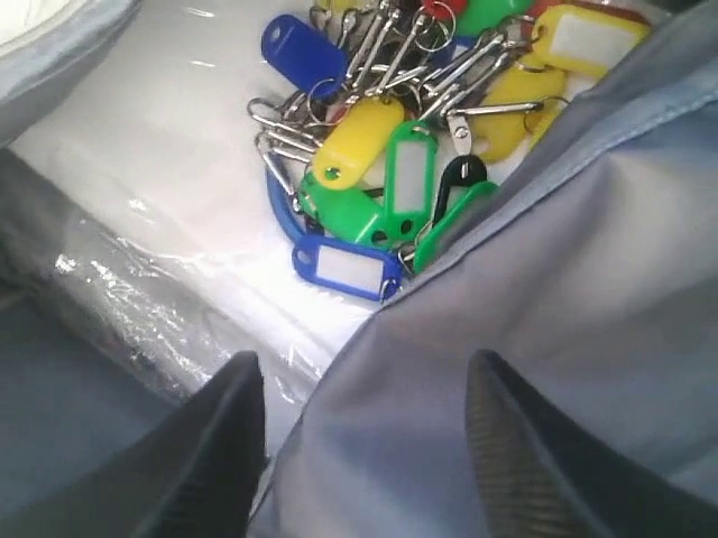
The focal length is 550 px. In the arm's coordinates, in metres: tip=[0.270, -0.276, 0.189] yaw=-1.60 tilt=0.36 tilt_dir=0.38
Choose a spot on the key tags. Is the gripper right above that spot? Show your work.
Key tags: pixel (412, 177)
Going straight down, the gripper lands at: (393, 328)
Gap right in the picture ≈ 0.004 m
Gap up in the picture ≈ 0.055 m
Picture right, in the arm's axes = (cos(yaw), sin(yaw)) = (cos(-1.60), sin(-1.60)) = (-0.029, -1.000)
Picture up, in the arm's axes = (-sin(yaw), cos(yaw)) = (1.000, -0.029)
Move = gap right · picture right + gap up · picture up = 0.004 · (-0.029, -1.000) + 0.055 · (1.000, -0.029) = (0.055, -0.006) m
Target = tip + move = (0.270, -0.276) + (0.055, -0.006) = (0.325, -0.282) m
Distance to move = √(0.055² + (-0.006)²) = 0.055 m
Lined up (within 0.02 m)? 0.055 ≥ 0.02, so no
